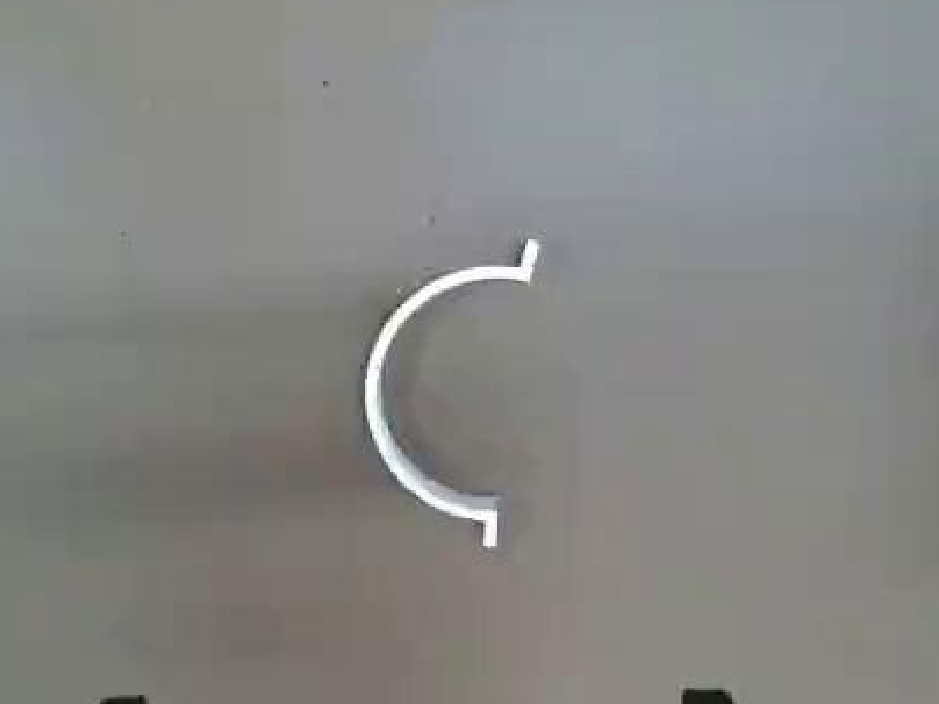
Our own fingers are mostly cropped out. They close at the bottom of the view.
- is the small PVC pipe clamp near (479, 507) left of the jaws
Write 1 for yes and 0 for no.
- 0
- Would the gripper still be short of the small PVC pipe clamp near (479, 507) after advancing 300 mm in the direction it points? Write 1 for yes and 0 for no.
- 1
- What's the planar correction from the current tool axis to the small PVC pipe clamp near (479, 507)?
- right 10 mm and down 75 mm
